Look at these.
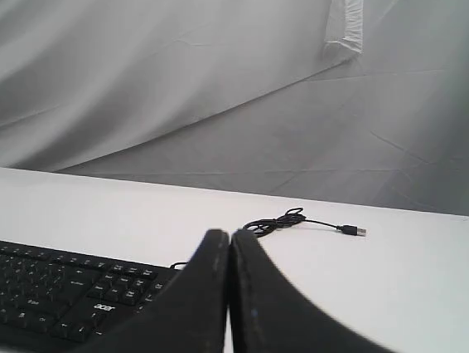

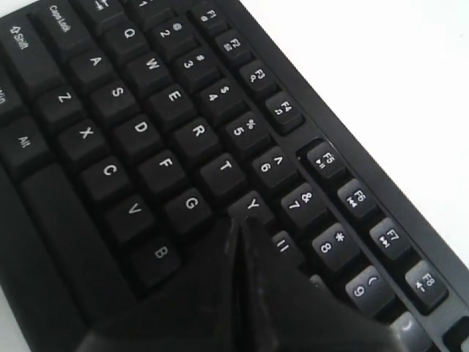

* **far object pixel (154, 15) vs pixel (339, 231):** pixel (154, 15)
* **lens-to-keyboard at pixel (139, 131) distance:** 14.6 cm
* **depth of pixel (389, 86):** 19.2 cm
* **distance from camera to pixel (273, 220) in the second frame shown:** 13.7 cm
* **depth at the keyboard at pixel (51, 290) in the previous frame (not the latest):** 43.9 cm
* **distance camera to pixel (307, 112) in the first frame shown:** 105.2 cm
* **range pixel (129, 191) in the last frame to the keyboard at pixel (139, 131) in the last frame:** 2.4 cm
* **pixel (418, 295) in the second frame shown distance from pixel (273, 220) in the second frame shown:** 5.7 cm
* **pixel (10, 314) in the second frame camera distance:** 13.7 cm
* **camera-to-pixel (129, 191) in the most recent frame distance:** 13.8 cm
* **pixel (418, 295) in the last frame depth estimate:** 13.0 cm
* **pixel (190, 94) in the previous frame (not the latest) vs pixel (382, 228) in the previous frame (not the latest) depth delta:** 45.3 cm
